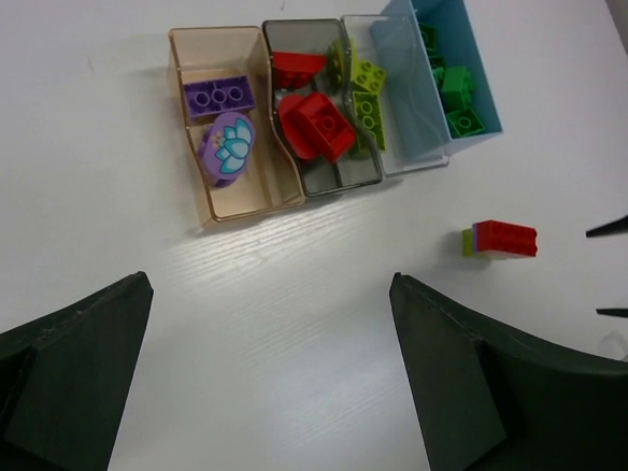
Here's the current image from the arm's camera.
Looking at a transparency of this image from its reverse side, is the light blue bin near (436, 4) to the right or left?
Left
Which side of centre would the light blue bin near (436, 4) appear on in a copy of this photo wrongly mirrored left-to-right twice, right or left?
Right
